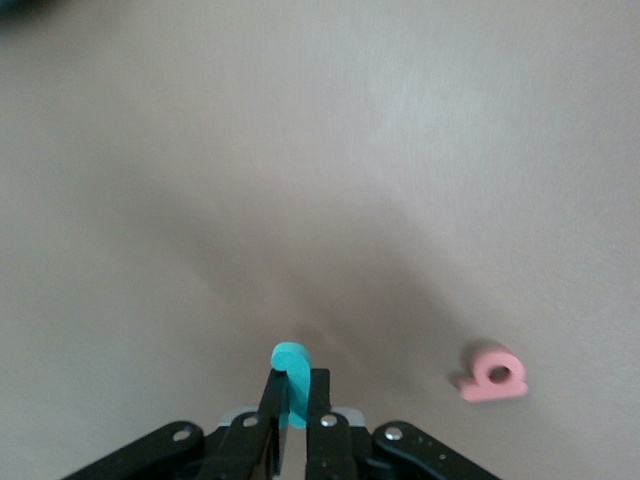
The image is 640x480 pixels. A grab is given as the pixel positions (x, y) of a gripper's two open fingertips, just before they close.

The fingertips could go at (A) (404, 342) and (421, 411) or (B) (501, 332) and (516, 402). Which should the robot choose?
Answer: B

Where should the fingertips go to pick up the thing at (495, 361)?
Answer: [[445, 328], [541, 422]]

